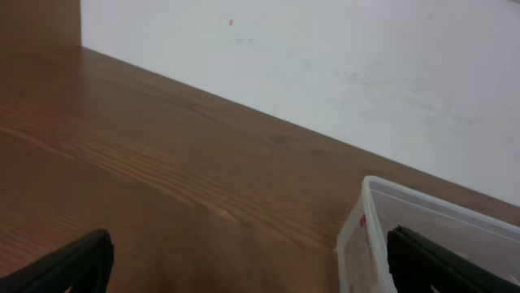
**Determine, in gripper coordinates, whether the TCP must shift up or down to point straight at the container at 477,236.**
Down

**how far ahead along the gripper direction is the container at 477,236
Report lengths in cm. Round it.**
18 cm

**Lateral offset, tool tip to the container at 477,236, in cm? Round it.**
Right: 27 cm

